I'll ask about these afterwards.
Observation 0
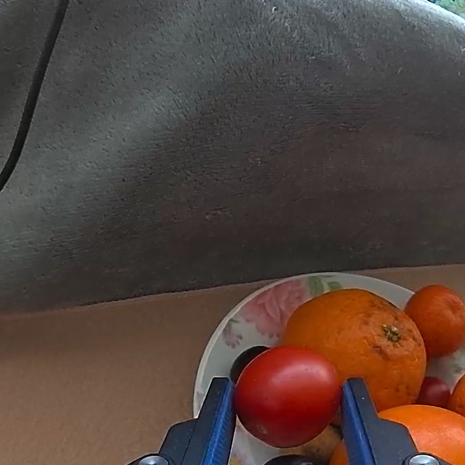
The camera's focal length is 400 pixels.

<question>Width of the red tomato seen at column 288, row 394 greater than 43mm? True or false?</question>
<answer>False.</answer>
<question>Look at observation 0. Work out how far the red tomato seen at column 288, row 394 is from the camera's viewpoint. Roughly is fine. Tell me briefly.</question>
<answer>108mm or so.</answer>
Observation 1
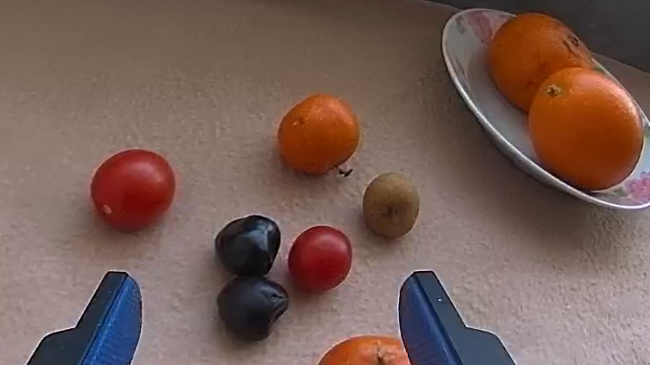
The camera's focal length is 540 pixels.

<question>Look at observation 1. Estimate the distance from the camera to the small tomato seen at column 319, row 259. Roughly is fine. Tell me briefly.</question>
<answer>Roughly 198mm.</answer>
